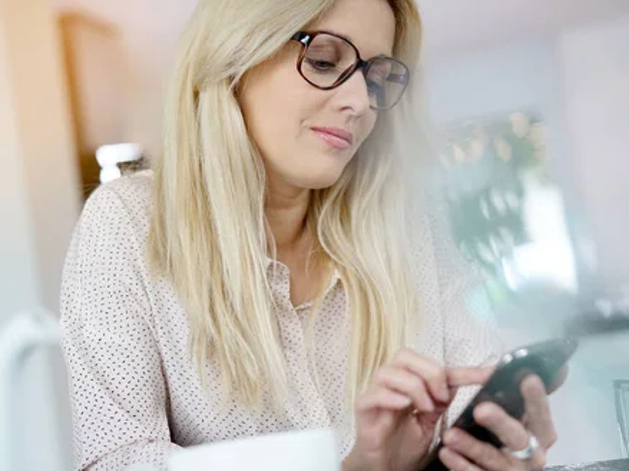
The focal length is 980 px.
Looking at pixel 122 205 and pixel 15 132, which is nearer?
pixel 122 205

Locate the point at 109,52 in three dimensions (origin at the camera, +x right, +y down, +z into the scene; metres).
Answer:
(-0.32, -0.29, 1.53)

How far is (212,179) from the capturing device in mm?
864

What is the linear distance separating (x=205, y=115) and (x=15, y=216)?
23.5 inches

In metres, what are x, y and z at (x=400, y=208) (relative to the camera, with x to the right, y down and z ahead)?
(0.08, -0.03, 0.95)

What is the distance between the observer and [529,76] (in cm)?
121

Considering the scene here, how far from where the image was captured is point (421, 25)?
930mm

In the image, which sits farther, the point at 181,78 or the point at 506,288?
the point at 506,288

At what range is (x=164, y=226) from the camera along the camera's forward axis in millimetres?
847

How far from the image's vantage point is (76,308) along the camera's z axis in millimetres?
805

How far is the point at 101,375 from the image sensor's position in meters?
0.76

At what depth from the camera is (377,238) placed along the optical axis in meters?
0.93

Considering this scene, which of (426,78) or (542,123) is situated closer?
(426,78)

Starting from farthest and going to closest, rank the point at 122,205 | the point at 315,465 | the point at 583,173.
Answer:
1. the point at 583,173
2. the point at 122,205
3. the point at 315,465

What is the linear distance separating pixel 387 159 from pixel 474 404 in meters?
0.40

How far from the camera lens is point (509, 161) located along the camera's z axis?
3.93 feet

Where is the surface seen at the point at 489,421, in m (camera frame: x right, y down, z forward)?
(0.11, 0.11, 0.60)

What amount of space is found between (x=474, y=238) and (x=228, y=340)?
0.40m

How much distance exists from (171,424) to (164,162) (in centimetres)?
23

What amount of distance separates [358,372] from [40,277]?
614 mm

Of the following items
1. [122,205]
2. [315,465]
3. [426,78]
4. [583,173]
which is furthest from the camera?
[583,173]

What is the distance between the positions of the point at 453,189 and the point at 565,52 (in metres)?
0.25

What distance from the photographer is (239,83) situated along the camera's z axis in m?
0.87
